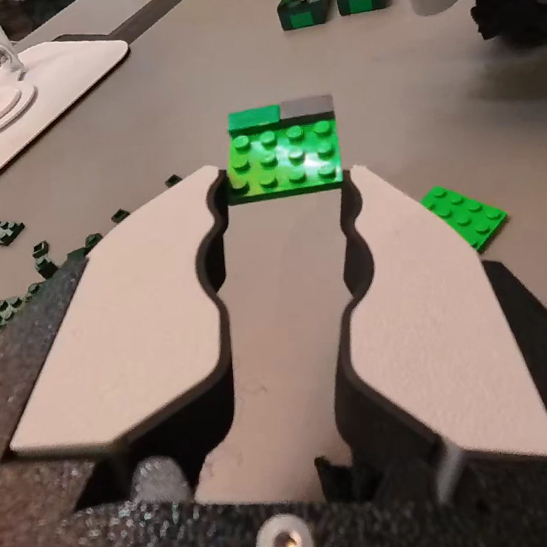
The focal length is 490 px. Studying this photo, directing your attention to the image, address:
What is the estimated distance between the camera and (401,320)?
0.082m

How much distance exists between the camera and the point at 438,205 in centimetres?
19.8

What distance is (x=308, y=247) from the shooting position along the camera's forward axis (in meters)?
0.213

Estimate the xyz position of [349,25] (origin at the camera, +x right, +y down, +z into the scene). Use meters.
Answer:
(0.053, -0.172, 0.313)

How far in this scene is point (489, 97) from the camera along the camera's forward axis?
22.9cm

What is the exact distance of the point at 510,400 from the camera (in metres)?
0.071

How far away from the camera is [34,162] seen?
0.338 meters

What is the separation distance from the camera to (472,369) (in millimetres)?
75

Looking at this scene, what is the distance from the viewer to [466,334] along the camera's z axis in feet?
0.262

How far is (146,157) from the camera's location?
0.297m

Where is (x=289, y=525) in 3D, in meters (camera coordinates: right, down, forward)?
(0.002, 0.026, 0.056)
